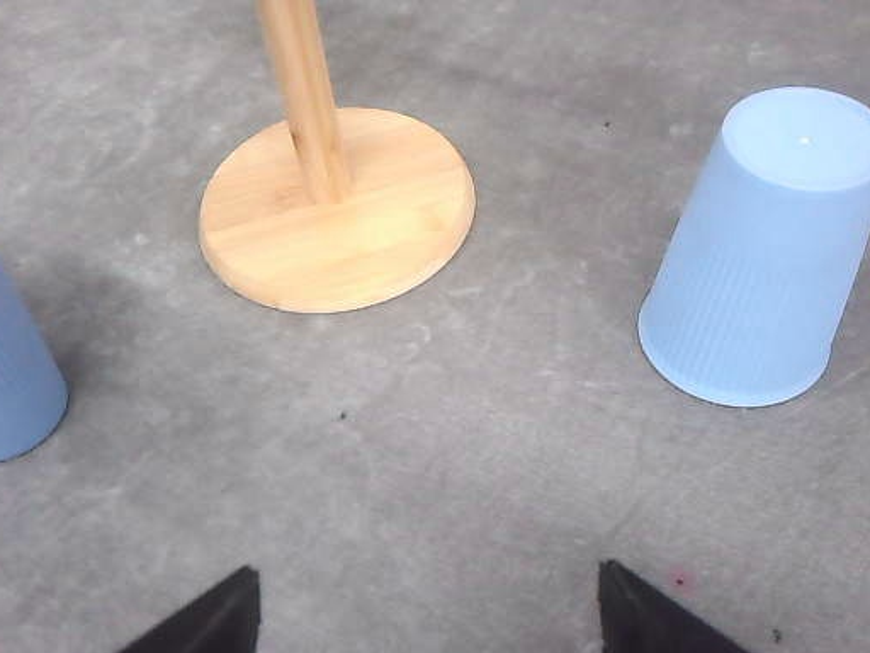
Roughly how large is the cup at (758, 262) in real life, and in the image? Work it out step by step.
Actual size ≈ 12.6 cm
Edges: (712, 402), (816, 89)
Size in pixels = √((816 − 712)² + (402 − 89)²) = 330 px
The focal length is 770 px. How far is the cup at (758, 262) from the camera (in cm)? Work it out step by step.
Distance = focal length × actual size / size in pixels = 770 × 12.6 / 330 = 29.4 cm
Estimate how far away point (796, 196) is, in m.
0.258
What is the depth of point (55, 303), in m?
0.404
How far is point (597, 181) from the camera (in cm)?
42.0
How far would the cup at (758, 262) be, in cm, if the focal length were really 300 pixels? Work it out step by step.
Distance = focal length × actual size / size in pixels = 300 × 12.6 / 330 = 11.5 cm
